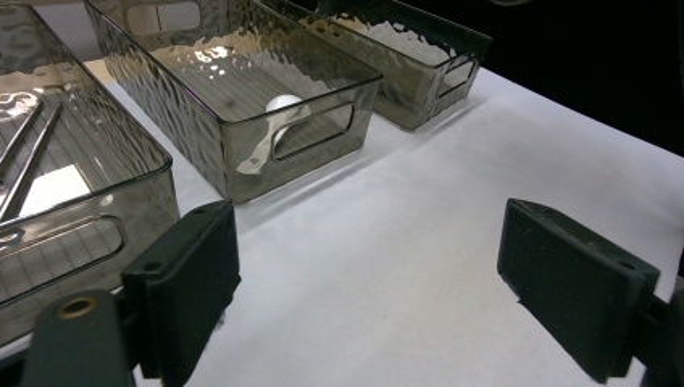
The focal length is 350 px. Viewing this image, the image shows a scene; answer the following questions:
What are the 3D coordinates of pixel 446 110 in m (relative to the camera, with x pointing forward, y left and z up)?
(0.432, -0.129, 0.103)

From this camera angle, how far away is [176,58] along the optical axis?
1.343 feet

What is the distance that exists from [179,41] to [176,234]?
0.410 meters

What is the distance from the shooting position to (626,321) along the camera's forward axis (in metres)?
0.064

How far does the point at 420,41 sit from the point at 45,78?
0.430 m

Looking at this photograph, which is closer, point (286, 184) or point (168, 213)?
point (168, 213)

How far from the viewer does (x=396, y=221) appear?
285 mm

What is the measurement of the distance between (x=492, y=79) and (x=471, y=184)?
0.278 meters

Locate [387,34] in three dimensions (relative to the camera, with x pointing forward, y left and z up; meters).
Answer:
(0.510, -0.067, 0.233)

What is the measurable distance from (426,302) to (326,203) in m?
0.108

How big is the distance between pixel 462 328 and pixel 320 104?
183mm

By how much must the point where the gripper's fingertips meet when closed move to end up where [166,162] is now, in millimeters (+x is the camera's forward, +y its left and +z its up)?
(70, 102, 24)

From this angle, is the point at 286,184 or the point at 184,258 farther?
the point at 286,184

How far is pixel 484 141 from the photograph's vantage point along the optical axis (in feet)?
1.309

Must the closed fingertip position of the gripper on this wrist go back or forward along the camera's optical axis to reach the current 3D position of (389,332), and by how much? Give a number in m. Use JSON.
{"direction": "forward", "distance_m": 0.103}

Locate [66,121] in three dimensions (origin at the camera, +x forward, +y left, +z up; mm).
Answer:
(304, 241, 63)

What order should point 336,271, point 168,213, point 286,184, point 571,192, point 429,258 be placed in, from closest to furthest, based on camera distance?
point 168,213 < point 336,271 < point 429,258 < point 286,184 < point 571,192

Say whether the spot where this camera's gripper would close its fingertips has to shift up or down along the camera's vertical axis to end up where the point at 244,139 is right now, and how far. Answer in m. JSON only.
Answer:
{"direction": "up", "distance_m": 0.043}

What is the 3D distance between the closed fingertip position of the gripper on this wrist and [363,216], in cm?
17.0

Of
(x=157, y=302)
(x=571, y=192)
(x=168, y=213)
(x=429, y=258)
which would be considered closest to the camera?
(x=157, y=302)

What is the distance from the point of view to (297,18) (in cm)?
40.6

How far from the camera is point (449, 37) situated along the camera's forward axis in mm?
455

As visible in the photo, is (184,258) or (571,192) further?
(571,192)

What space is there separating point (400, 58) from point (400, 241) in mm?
187

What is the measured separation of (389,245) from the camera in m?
0.266

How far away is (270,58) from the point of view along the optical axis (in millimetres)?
408

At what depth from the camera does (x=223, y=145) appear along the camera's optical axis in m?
0.227
